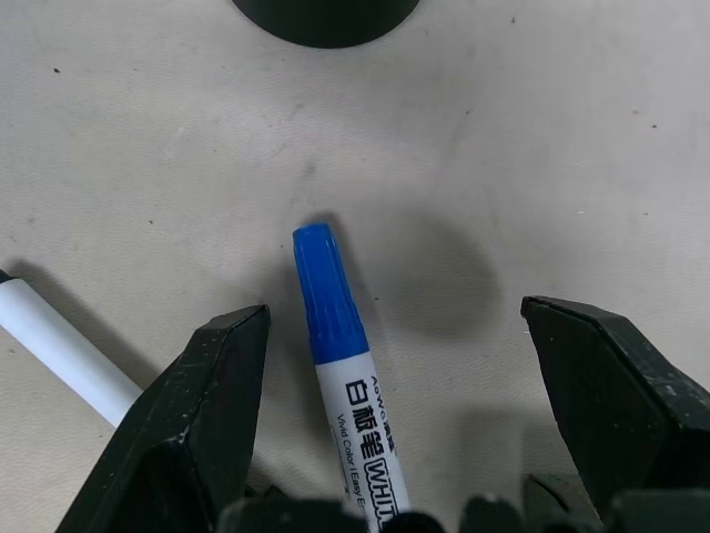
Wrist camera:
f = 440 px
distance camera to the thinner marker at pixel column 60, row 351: 10.1 centimeters
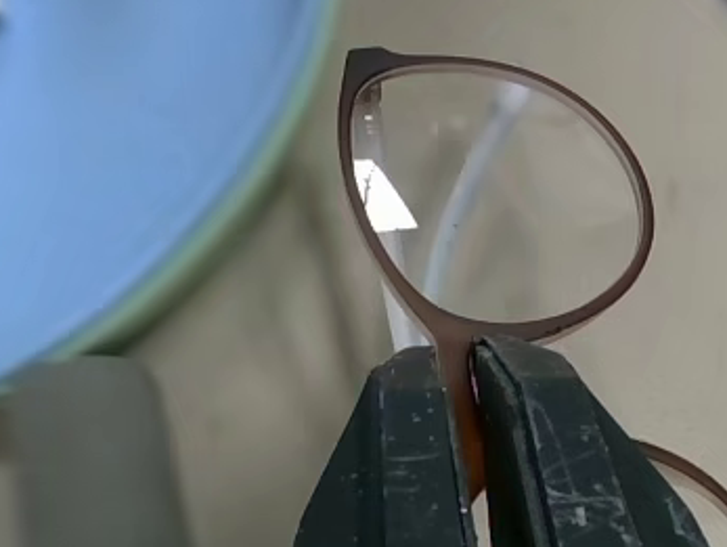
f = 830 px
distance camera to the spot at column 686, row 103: 15.7 centimeters
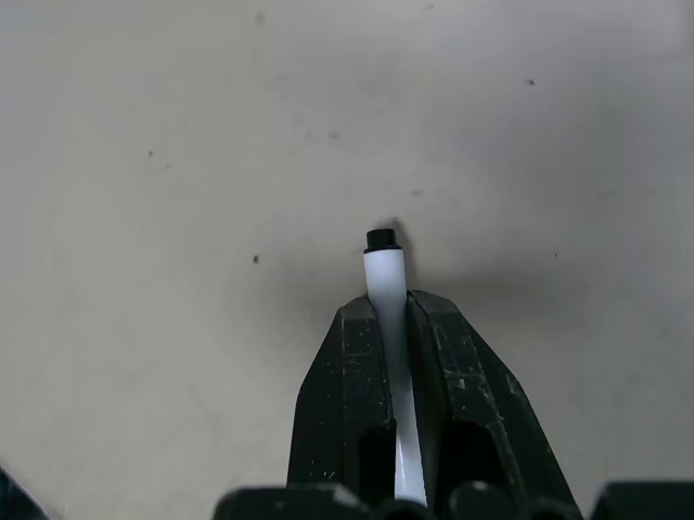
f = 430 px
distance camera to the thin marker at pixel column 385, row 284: 9.9 centimeters
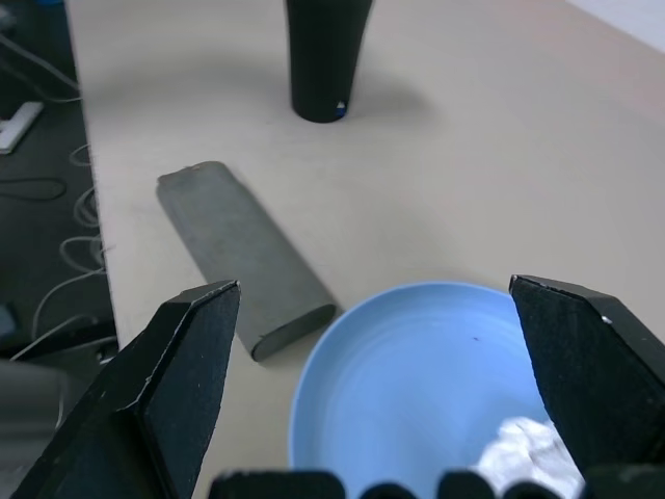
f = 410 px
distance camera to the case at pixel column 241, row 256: 25.7 centimeters
